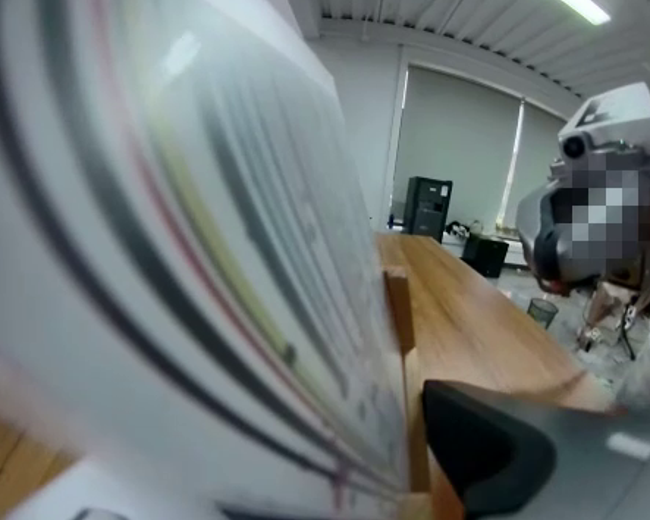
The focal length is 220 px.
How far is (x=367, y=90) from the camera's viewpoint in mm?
2236

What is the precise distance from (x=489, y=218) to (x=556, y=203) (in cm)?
326.1

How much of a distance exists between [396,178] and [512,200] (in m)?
1.740

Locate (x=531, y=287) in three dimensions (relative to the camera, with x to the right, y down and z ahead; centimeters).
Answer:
(262.4, 32.8, 205.1)

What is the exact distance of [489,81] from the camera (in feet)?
6.148

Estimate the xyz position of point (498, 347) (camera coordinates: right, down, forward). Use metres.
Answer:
(0.188, 0.098, 0.186)

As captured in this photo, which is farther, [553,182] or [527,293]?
[527,293]

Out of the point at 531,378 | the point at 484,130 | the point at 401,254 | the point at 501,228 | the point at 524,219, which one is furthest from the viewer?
the point at 501,228

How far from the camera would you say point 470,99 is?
2094 mm

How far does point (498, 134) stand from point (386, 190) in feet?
5.734

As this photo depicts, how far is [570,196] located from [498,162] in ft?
10.760

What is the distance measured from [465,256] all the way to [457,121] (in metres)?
1.782

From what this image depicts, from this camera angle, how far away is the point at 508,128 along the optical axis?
6.831 ft

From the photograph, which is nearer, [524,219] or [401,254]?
[524,219]

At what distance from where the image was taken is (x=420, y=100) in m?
2.239

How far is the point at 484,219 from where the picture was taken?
254.7cm

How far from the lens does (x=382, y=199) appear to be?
103.53 inches

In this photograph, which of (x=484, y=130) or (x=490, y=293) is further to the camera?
(x=484, y=130)

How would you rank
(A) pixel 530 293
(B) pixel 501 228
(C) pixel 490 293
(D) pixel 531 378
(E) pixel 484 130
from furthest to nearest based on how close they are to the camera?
(B) pixel 501 228 > (E) pixel 484 130 > (A) pixel 530 293 > (C) pixel 490 293 > (D) pixel 531 378

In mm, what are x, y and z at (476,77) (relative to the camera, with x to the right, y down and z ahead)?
(1730, -2358, 1903)

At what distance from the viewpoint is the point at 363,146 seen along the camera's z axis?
245.7cm

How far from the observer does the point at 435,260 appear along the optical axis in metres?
0.461

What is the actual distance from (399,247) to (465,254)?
8.329 ft
